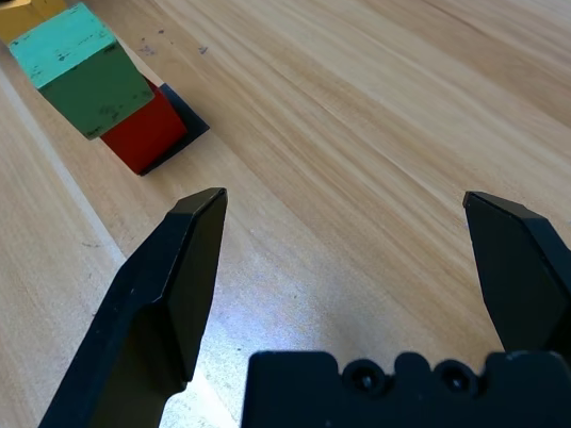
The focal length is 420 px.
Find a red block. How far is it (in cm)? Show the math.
Location: (153, 128)
Edge pixels: (118, 154), (168, 104)
Apparent size = √((168 − 118)² + (154 − 104)²) = 71 px
Real size ≈ 3.9 cm
Depth = focal length × real size ÷ apparent size = 420 × 3.9 ÷ 71 = 23.1 cm
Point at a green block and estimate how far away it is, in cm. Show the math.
Location: (71, 56)
Edge pixels: (46, 21), (118, 123)
Apparent size = √((118 − 46)² + (123 − 21)²) = 125 px
Real size ≈ 5.7 cm
Depth = focal length × real size ÷ apparent size = 420 × 5.7 ÷ 125 = 19.2 cm
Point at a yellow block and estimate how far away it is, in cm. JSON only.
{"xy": [37, 2], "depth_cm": 28.9}
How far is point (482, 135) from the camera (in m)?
0.232
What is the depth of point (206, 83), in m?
0.281
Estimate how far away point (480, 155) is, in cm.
22.6
